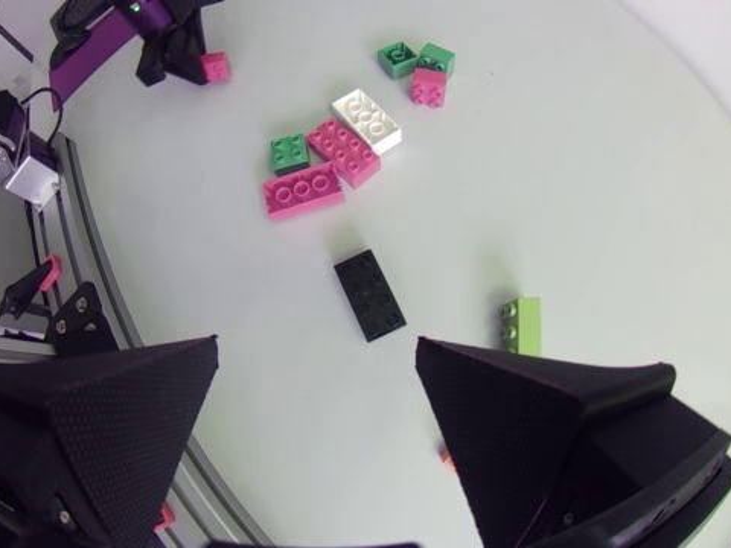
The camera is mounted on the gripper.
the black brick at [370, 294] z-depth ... 25 cm
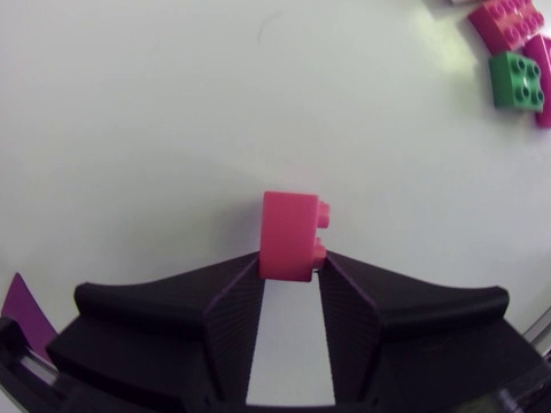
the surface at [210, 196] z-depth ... 13 cm
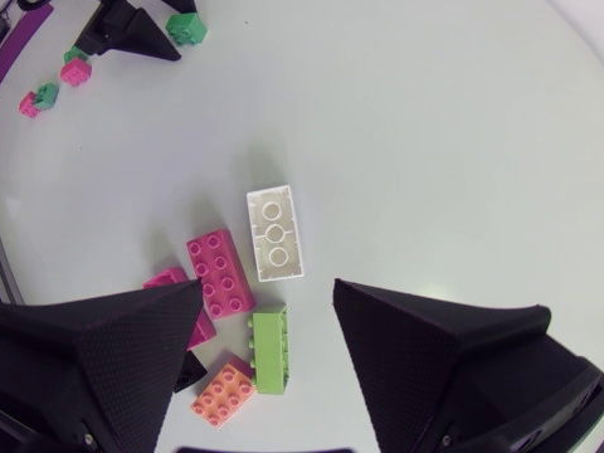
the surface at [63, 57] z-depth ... 26 cm
